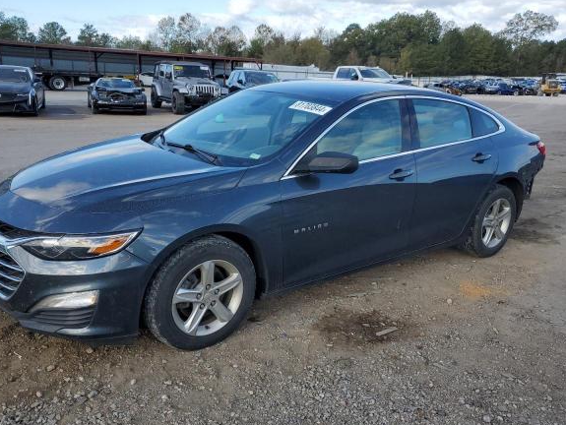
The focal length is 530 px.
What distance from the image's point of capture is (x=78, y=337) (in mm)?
2869

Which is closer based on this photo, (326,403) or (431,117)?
(326,403)

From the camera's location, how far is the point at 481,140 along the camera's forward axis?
485cm

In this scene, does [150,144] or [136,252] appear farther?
[150,144]

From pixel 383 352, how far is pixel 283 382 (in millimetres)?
741

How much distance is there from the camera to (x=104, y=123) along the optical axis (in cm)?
1617

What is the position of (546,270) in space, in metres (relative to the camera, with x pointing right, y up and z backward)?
(2.48, -0.54, -5.03)

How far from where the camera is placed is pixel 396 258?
14.1ft

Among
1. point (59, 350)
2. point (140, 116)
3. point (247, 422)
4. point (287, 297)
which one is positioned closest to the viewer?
point (247, 422)

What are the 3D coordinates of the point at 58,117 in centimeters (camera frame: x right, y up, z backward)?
(-740, 313, -1733)

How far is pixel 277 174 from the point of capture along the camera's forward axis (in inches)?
134

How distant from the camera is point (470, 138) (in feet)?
15.6

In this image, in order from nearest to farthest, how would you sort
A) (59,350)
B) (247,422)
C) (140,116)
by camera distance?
(247,422)
(59,350)
(140,116)

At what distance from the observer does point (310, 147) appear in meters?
3.59

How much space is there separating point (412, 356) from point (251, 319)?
1.13 m

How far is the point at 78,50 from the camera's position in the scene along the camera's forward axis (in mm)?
36068

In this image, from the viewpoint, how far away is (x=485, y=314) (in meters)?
4.04

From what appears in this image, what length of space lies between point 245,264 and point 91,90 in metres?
19.1

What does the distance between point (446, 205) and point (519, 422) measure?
6.83 feet

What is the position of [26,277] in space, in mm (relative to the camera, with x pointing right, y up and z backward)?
(-1370, -349, -2790)

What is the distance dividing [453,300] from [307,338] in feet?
4.63

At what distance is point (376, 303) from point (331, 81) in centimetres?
197

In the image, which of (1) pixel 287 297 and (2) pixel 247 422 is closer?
(2) pixel 247 422
